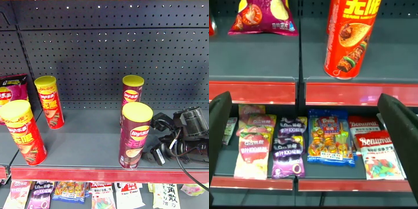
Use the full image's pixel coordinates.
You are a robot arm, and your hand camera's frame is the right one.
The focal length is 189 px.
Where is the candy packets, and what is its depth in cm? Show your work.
Location: (332, 136)
Edge pixels: (310, 136), (351, 138)
Apparent span = √((351 - 310)² + (138 - 136)²) = 41 px
Actual span ≈ 15.1 cm
Depth = focal length · actual span / apparent span = 189 · 15.1 / 41 = 69.6 cm
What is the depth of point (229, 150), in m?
0.684
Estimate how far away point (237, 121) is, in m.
0.772
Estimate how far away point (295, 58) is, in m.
0.368
